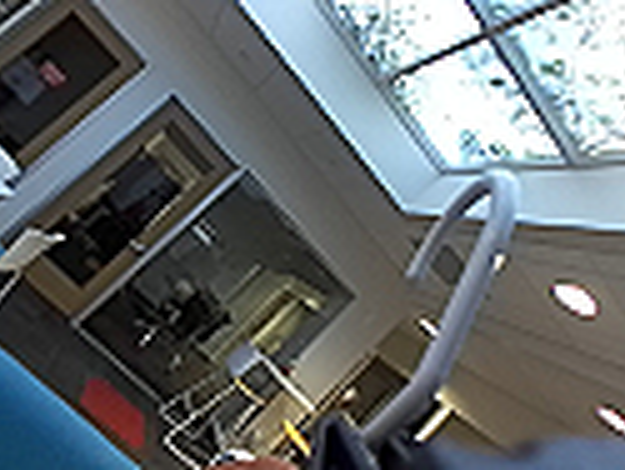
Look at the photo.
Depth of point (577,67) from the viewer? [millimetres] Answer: 2815 mm
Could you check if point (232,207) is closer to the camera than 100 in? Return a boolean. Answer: False
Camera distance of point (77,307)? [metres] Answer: 4.299 m
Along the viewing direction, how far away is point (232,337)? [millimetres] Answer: 5054 mm
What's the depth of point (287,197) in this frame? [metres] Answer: 4.961 m
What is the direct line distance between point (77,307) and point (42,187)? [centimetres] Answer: 122.4 cm
